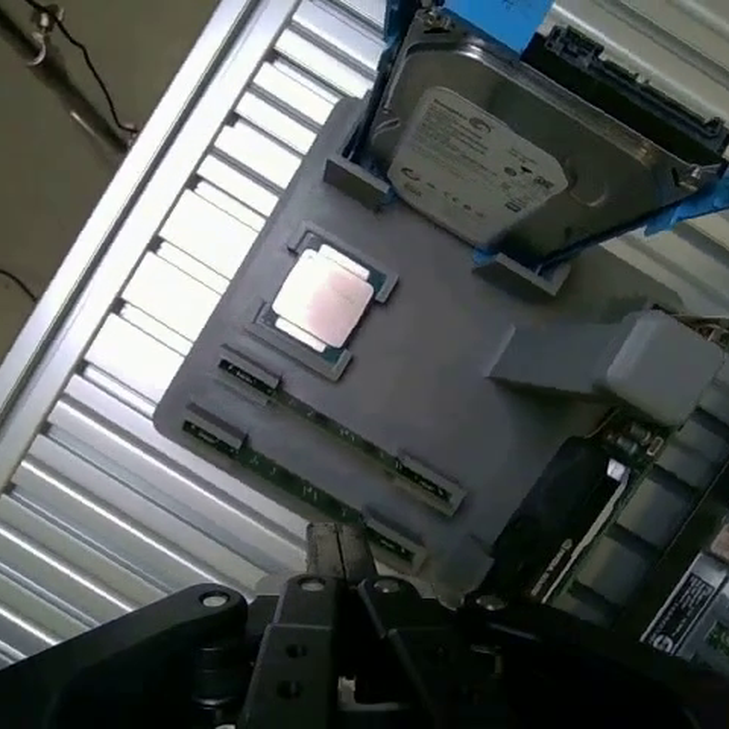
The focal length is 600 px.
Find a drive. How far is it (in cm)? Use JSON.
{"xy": [486, 143], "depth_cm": 21.1}
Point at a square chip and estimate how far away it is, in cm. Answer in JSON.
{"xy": [328, 298], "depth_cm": 30.5}
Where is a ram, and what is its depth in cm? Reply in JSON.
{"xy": [328, 427], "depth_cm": 31.8}
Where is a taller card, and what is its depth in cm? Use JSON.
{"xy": [568, 517], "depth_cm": 25.2}
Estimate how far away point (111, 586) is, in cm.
33.6
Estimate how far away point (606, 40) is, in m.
0.322
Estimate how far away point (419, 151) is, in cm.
24.6
